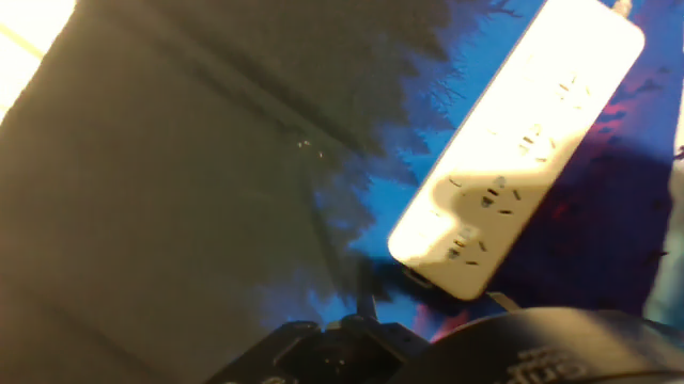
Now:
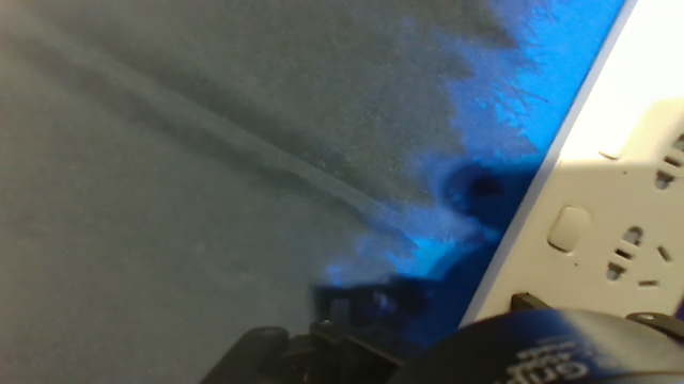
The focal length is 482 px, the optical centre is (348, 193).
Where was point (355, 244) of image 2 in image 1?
[333, 177]
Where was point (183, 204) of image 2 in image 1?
[223, 139]
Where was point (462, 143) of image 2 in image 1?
[408, 118]
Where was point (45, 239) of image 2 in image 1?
[126, 153]
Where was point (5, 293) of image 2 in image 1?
[94, 187]
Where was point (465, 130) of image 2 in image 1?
[411, 110]
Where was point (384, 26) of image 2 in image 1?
[366, 37]
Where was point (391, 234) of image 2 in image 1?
[357, 172]
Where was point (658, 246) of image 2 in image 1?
[514, 191]
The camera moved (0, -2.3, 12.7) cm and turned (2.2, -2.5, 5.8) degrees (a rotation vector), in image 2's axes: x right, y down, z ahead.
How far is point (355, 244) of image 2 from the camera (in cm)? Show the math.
In image 1: (333, 177)
Lens distortion: small
Without the rotation = (333, 177) rotated by (-2.2, 2.5, -5.8) degrees = (353, 196)
Disparity in y = 196 - 244 = -48 px
Pixels from centre = 196 - 193 = 3 px
Depth = (focal length × move down - pixels from centre × move ahead) / disparity = (482 × (-2.3) - 3 × 12.7) / (-48) = (-1108.6 - 38.1) / (-48) = -1146.7 / (-48) = 23.9 cm
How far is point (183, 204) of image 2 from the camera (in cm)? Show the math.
In image 1: (223, 139)
Lens distortion: small
Without the rotation = (223, 139) rotated by (-2.2, 2.5, -5.8) degrees = (242, 170)
Disparity in x = 242 - 183 = 59 px
Pixels from centre = 242 - 348 = -106 px
Depth = (focal length × move right - pixels from centre × move ahead) / disparity = (482 × 0 - (-106) × 12.7) / 59 = (0 - (-1346.2)) / 59 = 1346.2 / 59 = 22.8 cm
